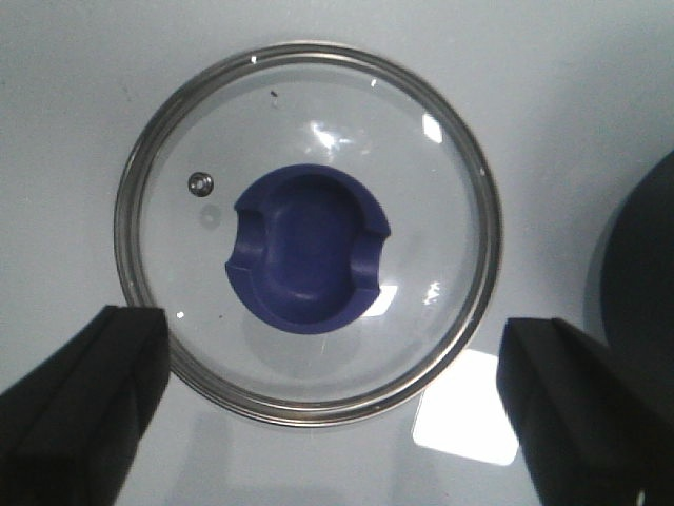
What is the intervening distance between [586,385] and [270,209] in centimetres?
12.8

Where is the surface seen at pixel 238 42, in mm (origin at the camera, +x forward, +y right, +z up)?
(238, -46, 86)

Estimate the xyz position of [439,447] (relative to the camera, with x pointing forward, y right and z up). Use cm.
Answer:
(25.0, 4.9, -10.5)

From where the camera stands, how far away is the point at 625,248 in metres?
0.232

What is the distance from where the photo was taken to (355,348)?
0.246 m

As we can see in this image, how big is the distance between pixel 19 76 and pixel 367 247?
17.7 centimetres

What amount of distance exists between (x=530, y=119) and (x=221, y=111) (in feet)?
0.474

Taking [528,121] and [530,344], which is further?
[528,121]

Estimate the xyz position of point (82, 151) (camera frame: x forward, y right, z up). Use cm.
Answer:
(23.7, -11.6, 3.6)

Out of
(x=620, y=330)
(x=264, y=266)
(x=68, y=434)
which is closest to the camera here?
(x=68, y=434)

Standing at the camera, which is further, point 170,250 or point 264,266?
point 170,250

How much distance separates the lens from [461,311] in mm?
247

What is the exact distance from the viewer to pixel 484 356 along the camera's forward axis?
249 millimetres

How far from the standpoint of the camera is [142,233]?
23.9cm

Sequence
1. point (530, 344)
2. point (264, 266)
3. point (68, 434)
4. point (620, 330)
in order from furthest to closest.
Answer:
point (620, 330)
point (264, 266)
point (530, 344)
point (68, 434)

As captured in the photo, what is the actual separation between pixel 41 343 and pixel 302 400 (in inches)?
4.84

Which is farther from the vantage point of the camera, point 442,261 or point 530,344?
point 442,261

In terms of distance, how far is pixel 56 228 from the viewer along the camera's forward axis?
0.237 meters

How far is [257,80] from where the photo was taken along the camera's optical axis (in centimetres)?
23.9

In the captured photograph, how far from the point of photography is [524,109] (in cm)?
24.4

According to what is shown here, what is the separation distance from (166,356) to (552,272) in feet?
0.657

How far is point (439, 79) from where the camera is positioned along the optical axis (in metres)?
0.243

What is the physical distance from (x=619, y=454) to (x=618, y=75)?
0.224 metres
